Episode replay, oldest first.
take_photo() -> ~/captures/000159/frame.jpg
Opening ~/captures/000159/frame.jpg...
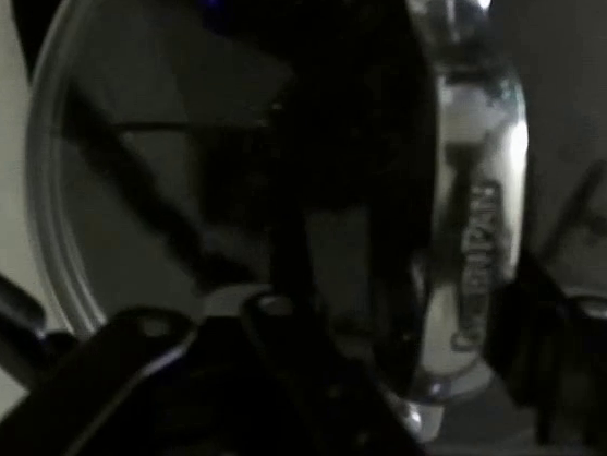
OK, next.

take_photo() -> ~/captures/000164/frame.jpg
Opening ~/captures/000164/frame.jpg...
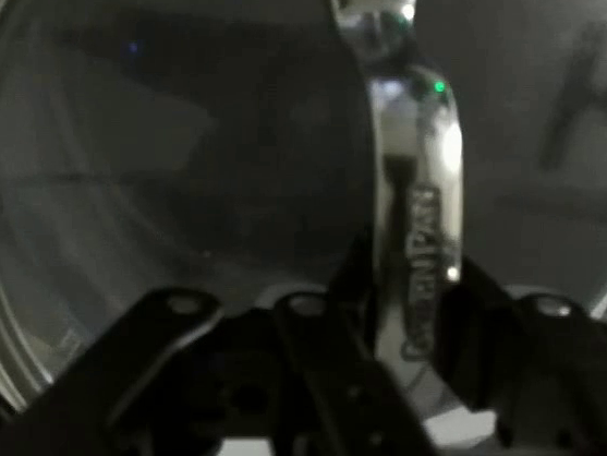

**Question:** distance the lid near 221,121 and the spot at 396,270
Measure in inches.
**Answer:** 2.4

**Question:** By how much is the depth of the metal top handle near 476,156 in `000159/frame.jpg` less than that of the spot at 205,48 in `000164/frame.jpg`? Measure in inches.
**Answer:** 1.5

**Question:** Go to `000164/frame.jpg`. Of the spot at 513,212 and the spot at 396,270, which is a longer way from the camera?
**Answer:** spot at 513,212

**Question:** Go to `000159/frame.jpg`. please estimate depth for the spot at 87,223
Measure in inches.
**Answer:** 7.3

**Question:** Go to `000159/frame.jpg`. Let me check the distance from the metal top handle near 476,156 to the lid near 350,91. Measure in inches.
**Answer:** 1.7

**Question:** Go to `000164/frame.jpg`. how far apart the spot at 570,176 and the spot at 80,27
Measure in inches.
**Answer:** 4.8

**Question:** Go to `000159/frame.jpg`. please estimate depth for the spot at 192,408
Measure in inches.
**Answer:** 4.6

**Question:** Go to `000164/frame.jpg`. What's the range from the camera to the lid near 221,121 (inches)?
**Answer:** 7.3

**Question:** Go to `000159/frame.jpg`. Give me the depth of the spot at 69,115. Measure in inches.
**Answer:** 6.9

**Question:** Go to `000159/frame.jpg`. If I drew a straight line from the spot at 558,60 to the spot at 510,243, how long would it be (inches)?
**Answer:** 2.1

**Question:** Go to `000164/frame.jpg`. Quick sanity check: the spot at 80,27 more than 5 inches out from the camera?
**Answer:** Yes.

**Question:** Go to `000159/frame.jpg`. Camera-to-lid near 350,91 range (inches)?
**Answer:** 6.9

